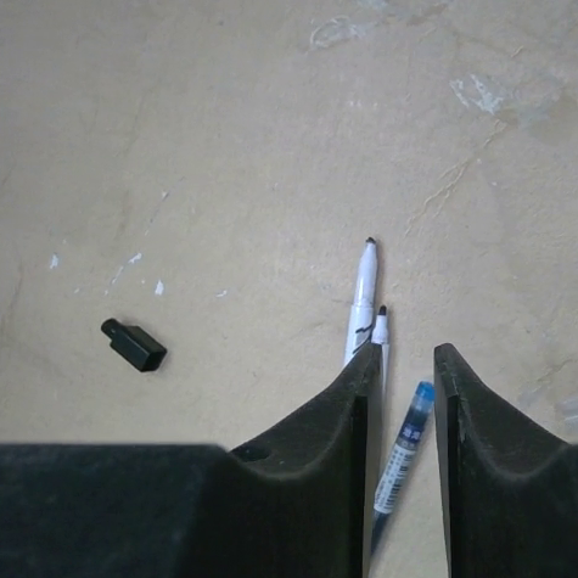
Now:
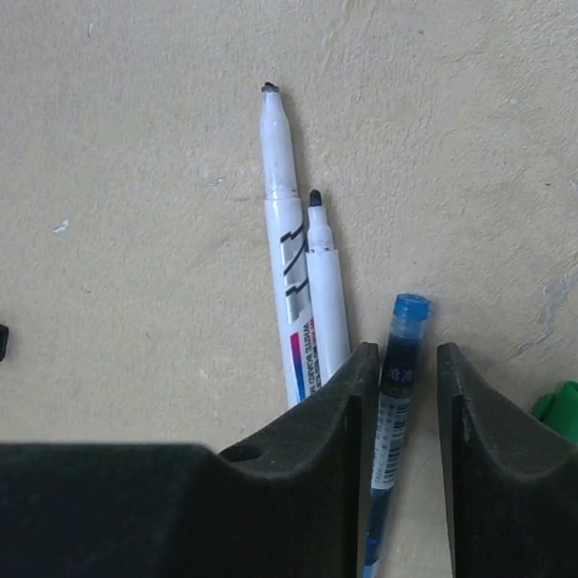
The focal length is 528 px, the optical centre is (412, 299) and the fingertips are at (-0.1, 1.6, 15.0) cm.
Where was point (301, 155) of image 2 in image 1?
[380, 282]
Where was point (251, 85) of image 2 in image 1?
[360, 236]
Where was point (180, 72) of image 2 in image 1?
[320, 219]
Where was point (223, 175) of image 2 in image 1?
[329, 284]
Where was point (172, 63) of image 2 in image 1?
[317, 213]
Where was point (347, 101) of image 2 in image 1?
[415, 257]
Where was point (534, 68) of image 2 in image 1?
[531, 260]
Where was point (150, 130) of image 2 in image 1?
[292, 248]
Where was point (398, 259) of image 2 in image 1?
[425, 359]
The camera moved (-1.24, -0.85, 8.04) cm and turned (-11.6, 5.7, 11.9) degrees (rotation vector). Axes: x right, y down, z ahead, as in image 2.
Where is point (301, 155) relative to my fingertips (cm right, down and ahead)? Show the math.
In image 1: (380, 282)
Lens distortion: small
Without the rotation = (380, 282) rotated by (11.6, -5.7, -11.9) degrees = (311, 186)
Shift in y = 186 - 155 = 31 px
Pixels from centre = 186 - 299 = -113 px
Depth = (focal length * move down - pixels from centre * move ahead) / shift = (528 * (-0.85) - (-113) * 8.04) / 31 = (-448.8 - (-908.52)) / 31 = 459.72 / 31 = 14.8 cm
Right of the camera = (x - centre x) * depth / focal length = (301 - 412) * 14.8 / 528 = -3.1 cm
Down from the camera = (y - centre y) * depth / focal length = (155 - 299) * 14.8 / 528 = -4.0 cm
From the fingertips = (right, down, depth) - fingertips = (-3.1, -4.0, 14.8) - (-0.1, 1.6, 15.0) = (-3.0, -5.6, -0.2) cm
Between the fingers? no
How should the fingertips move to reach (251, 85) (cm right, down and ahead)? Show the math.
In image 1: (360, 236)
Lens distortion: small
Without the rotation = (360, 236) rotated by (11.6, -5.7, -11.9) degrees = (279, 141)
Shift in y = 141 - 85 = 56 px
Pixels from centre = 141 - 299 = -158 px
Depth = (focal length * move down - pixels from centre * move ahead) / shift = (528 * (-0.85) - (-158) * 8.04) / 56 = (-448.8 - (-1270.32)) / 56 = 821.52 / 56 = 14.7 cm
Right of the camera = (x - centre x) * depth / focal length = (251 - 412) * 14.7 / 528 = -4.5 cm
Down from the camera = (y - centre y) * depth / focal length = (85 - 299) * 14.7 / 528 = -6.0 cm
From the fingertips = (right, down, depth) - fingertips = (-4.5, -6.0, 14.7) - (-0.1, 1.6, 15.0) = (-4.4, -7.6, -0.3) cm
Between the fingers? no
